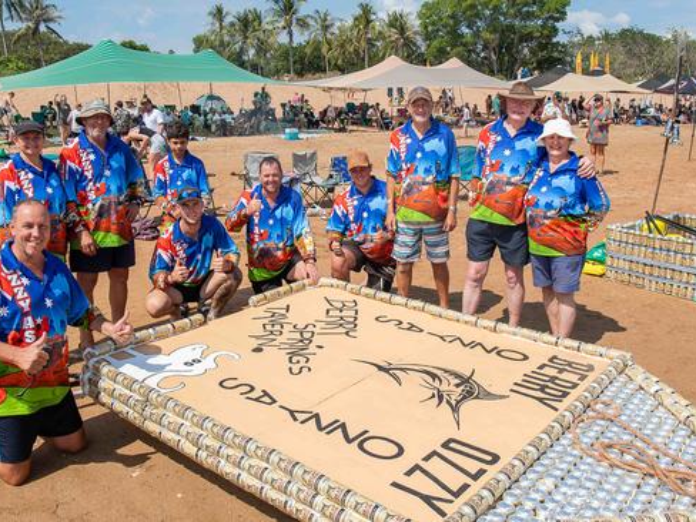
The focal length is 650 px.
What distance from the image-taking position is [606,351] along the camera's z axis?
3.69m

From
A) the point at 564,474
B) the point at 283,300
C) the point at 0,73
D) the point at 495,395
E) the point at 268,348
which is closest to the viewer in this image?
the point at 564,474

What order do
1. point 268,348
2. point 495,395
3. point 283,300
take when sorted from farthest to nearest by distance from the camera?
point 283,300
point 268,348
point 495,395

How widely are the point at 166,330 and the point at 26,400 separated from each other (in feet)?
3.35

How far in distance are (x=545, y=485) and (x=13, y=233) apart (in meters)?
2.66

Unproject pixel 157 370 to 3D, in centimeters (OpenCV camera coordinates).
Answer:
(-107, 61, 357)

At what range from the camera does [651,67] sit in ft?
211

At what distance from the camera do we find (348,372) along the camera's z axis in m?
3.53

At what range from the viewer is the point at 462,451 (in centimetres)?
278

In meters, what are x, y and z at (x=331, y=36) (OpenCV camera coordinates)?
(-1.48, -19.92, 57.20)

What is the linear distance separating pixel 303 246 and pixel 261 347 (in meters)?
1.34

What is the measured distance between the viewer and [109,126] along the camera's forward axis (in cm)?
450

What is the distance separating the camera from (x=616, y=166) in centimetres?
1571

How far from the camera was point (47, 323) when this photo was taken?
3.17 metres

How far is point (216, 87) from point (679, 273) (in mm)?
35153

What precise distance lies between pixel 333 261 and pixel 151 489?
254 cm

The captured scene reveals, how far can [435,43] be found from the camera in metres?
52.6

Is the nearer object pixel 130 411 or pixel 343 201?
pixel 130 411

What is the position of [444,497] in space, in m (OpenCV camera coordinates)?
(0.37, 0.90, 2.48)

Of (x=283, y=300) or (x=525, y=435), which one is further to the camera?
(x=283, y=300)

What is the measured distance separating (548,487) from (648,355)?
2.66 metres

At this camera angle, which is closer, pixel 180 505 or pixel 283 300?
pixel 180 505

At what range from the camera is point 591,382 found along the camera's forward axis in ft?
11.1
